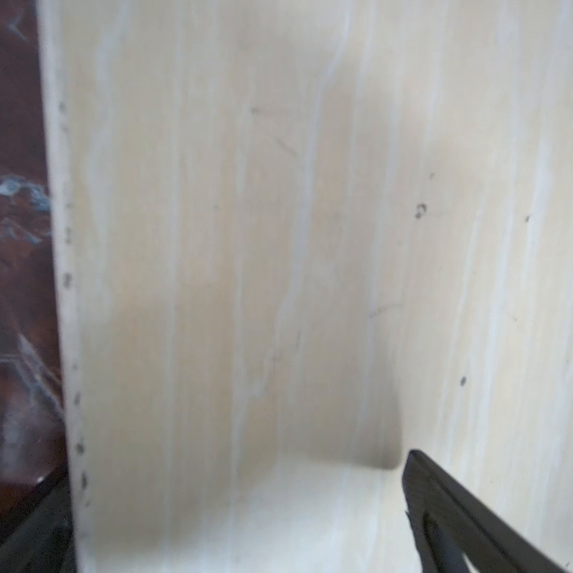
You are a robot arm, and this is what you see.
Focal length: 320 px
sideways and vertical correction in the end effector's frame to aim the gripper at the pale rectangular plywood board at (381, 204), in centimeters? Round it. To center the pale rectangular plywood board at (381, 204) on the tool axis, the gripper moves 4 cm right and 7 cm up.
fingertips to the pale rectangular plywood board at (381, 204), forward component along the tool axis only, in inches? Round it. The remaining forward travel before the fingers are even with the pale rectangular plywood board at (381, 204) is 1 in.
